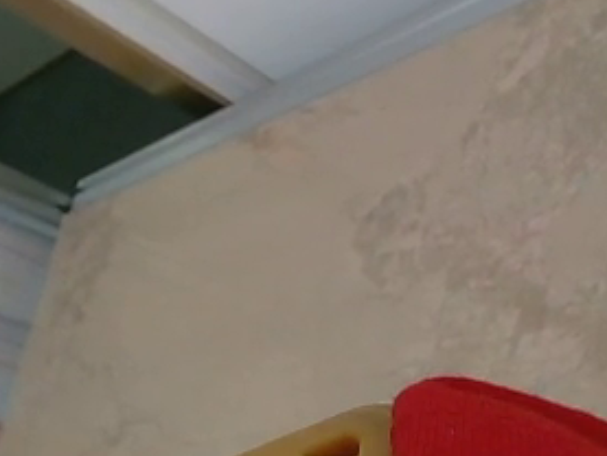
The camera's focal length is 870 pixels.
Tell me the distance from the camera to point x=594, y=66. In meters, please. Format: JSON
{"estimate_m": 0.515}
how far is point x=193, y=104 from point x=594, y=66 in real life
In meters, please. Format: JSON
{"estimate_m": 0.519}
camera to point x=75, y=329 distance pls
In meters, please. Format: JSON
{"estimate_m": 0.860}
Need depth of point x=193, y=104 from the camera. In meters, please. Format: JSON
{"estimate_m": 0.938}
Tell me which of point x=340, y=229 and point x=182, y=264 is more distant from the lens. Format: JSON
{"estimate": "point x=182, y=264"}
Judging from the image, how far is point x=182, y=264 from point x=75, y=329? In meters, please. Format: JSON
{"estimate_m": 0.158}
